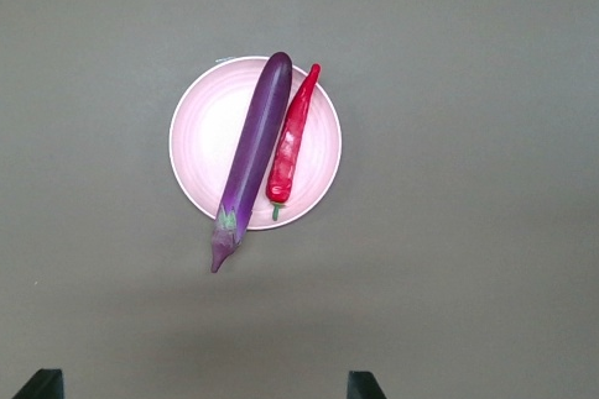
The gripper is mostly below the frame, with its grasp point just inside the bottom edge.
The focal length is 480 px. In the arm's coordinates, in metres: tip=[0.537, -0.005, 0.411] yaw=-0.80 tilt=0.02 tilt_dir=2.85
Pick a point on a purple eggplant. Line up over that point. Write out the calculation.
Purple eggplant: at (271, 95)
Going straight down, the gripper lands at: (235, 224)
Offset right in the image ≈ 0.042 m
Offset up in the image ≈ 0.141 m
Image right, in the arm's axes = (cos(yaw), sin(yaw)) = (cos(-0.80), sin(-0.80)) = (0.697, -0.717)
Image up, in the arm's axes = (-sin(yaw), cos(yaw)) = (0.717, 0.697)
Move = offset right · image right + offset up · image up = 0.042 · (0.697, -0.717) + 0.141 · (0.717, 0.697) = (0.130, 0.068) m
Goal = tip + move = (0.537, -0.005) + (0.130, 0.068) = (0.667, 0.063) m
Distance to move = √(0.130² + 0.068²) = 0.147 m
Lined up before moving (within 0.02 m)? 0.147 ≥ 0.02, so no
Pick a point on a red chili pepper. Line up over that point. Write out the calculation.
Red chili pepper: at (281, 173)
Going straight down, the gripper lands at: (235, 224)
Offset right in the image ≈ 0.053 m
Offset up in the image ≈ 0.055 m
Image right, in the arm's axes = (cos(yaw), sin(yaw)) = (cos(-0.80), sin(-0.80)) = (0.697, -0.717)
Image up, in the arm's axes = (-sin(yaw), cos(yaw)) = (0.717, 0.697)
Move = offset right · image right + offset up · image up = 0.053 · (0.697, -0.717) + 0.055 · (0.717, 0.697) = (0.076, 0.000) m
Goal = tip + move = (0.537, -0.005) + (0.076, 0.000) = (0.613, -0.005) m
Distance to move = √(0.076² + 0.000²) = 0.076 m
Lined up before moving (within 0.02 m)? 0.076 ≥ 0.02, so no
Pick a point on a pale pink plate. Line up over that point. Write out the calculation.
Pale pink plate: at (207, 121)
Going straight down, the gripper lands at: (235, 224)
Offset right in the image ≈ -0.033 m
Offset up in the image ≈ 0.117 m
Image right, in the arm's axes = (cos(yaw), sin(yaw)) = (cos(-0.80), sin(-0.80)) = (0.697, -0.717)
Image up, in the arm's axes = (-sin(yaw), cos(yaw)) = (0.717, 0.697)
Move = offset right · image right + offset up · image up = -0.033 · (0.697, -0.717) + 0.117 · (0.717, 0.697) = (0.061, 0.105) m
Goal = tip + move = (0.537, -0.005) + (0.061, 0.105) = (0.598, 0.100) m
Distance to move = √(0.061² + 0.105²) = 0.121 m
Lined up before moving (within 0.02 m)? 0.121 ≥ 0.02, so no
